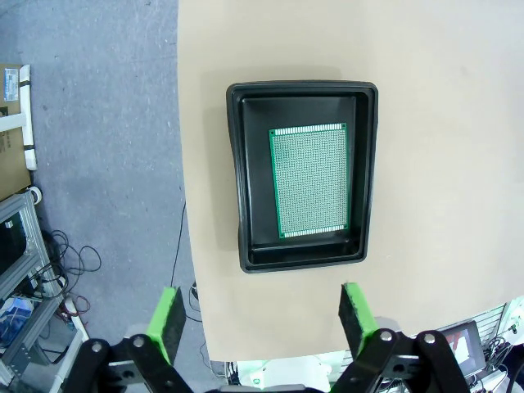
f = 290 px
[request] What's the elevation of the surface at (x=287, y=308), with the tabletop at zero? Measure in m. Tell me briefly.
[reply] Its height is 0.000 metres.
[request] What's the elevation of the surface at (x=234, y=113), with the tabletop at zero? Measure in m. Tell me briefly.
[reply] Its height is 0.033 metres.
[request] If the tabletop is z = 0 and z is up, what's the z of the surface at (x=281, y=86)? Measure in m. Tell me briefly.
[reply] It's 0.033 metres up.
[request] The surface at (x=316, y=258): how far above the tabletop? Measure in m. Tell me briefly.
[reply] It's 0.027 metres up.
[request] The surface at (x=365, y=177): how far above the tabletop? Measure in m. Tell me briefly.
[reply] Its height is 0.030 metres.
